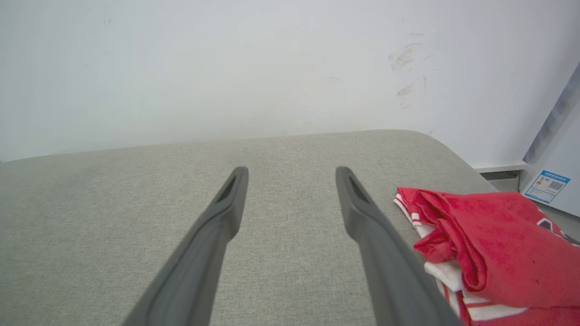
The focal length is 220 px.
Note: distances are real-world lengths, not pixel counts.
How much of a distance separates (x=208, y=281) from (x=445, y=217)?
256mm

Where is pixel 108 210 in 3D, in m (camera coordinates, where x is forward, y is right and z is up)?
(0.309, -0.258, -0.072)

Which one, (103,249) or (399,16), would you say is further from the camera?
(399,16)

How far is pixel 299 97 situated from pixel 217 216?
58.2 cm

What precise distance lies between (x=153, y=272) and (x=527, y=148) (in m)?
1.119

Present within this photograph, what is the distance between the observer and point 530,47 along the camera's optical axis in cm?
56.1

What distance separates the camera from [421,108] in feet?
2.125

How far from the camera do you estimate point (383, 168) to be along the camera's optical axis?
0.359m

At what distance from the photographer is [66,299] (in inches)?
8.36

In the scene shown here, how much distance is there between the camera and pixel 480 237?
0.207 meters

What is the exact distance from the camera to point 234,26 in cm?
52.7

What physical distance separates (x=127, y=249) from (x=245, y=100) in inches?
18.24

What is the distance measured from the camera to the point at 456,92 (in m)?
0.625

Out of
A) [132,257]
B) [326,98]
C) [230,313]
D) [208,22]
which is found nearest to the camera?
[230,313]

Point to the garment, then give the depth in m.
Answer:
(490, 244), 0.200 m

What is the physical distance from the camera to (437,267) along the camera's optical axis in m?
0.214

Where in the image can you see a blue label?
(546, 185)

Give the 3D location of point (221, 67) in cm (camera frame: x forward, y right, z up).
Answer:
(57.5, -17.6, 24.2)

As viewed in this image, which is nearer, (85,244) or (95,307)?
(95,307)
